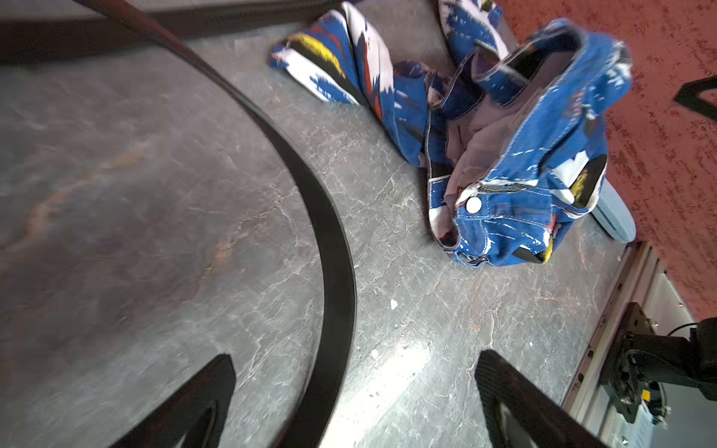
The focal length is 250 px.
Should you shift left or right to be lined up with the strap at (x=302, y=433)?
left

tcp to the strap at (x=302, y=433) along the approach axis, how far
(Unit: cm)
approximately 4.6 centimeters

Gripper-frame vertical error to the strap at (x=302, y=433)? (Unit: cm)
down: 14.3 centimeters

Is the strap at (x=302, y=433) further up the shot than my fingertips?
no

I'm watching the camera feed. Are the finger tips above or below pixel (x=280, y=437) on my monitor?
above

